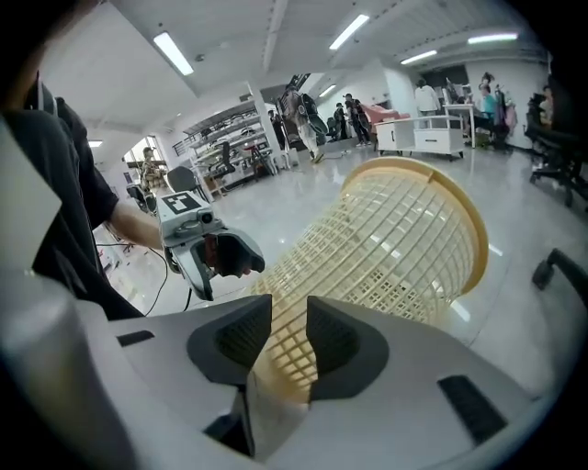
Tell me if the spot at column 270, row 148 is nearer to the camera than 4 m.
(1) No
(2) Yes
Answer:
(2)
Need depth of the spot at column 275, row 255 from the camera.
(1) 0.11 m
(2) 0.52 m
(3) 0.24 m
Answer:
(2)
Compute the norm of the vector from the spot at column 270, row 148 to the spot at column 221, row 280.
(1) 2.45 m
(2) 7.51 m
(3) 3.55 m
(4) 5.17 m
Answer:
(3)
